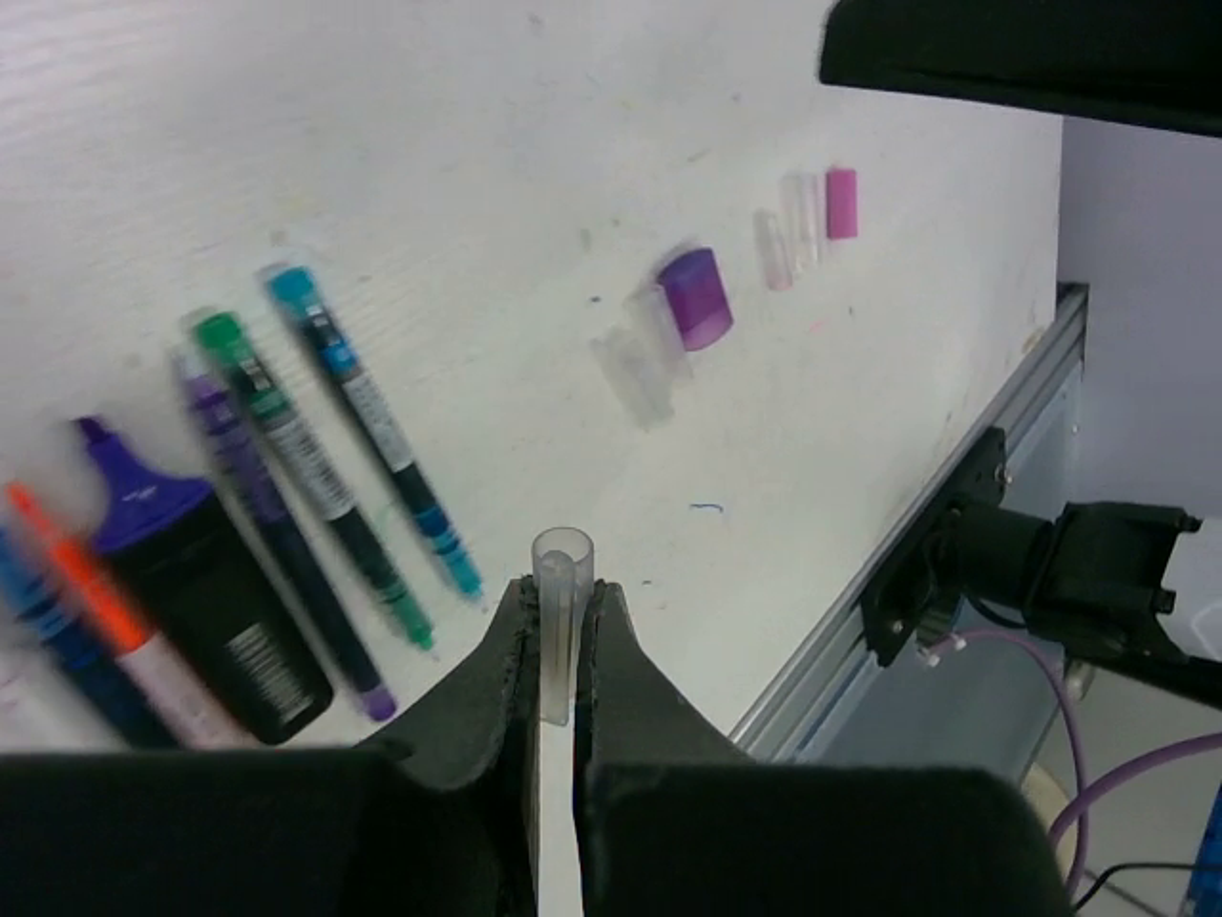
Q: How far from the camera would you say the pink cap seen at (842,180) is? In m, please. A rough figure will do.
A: Close to 0.34 m.
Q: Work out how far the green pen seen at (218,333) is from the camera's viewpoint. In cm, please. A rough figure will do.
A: Roughly 17 cm from the viewpoint.
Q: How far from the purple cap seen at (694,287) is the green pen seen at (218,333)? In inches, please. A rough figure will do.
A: Straight line: 6 in.
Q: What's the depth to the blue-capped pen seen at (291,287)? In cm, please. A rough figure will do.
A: 18 cm from the camera.
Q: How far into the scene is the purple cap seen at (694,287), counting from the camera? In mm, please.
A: I'd estimate 275 mm.
